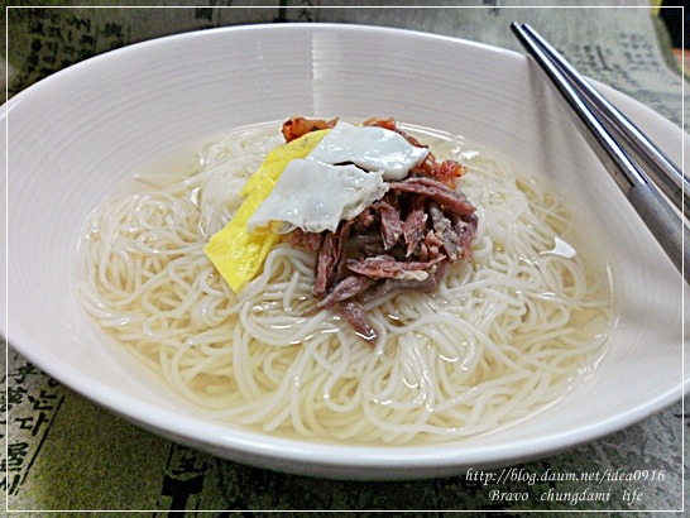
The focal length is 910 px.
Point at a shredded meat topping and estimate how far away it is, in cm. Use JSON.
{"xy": [389, 236], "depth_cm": 28.4}
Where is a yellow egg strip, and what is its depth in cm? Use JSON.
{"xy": [259, 241], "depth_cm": 30.0}
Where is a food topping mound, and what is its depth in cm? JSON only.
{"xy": [351, 215], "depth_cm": 28.3}
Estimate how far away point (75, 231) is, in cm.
31.3
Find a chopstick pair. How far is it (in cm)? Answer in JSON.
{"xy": [622, 152], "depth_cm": 29.6}
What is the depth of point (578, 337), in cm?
30.0
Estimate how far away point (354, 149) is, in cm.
29.6
